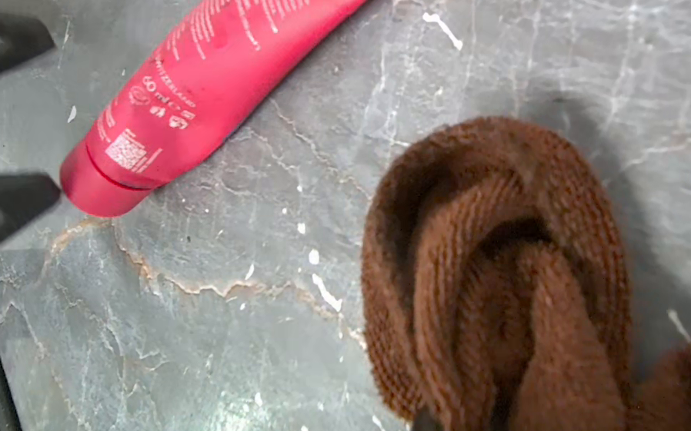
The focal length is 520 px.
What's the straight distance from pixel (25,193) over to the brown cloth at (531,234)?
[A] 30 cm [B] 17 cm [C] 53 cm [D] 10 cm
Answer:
[B] 17 cm
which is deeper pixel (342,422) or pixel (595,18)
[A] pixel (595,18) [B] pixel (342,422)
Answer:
[B] pixel (342,422)
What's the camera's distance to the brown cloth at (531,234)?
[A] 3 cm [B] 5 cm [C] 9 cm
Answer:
[C] 9 cm
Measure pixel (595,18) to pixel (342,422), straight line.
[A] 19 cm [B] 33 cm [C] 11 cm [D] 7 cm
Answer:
[C] 11 cm
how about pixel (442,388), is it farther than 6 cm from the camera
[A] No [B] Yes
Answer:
[B] Yes
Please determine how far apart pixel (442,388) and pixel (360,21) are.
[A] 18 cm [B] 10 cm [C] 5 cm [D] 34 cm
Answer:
[B] 10 cm
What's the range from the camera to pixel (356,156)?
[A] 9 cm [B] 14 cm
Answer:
[B] 14 cm
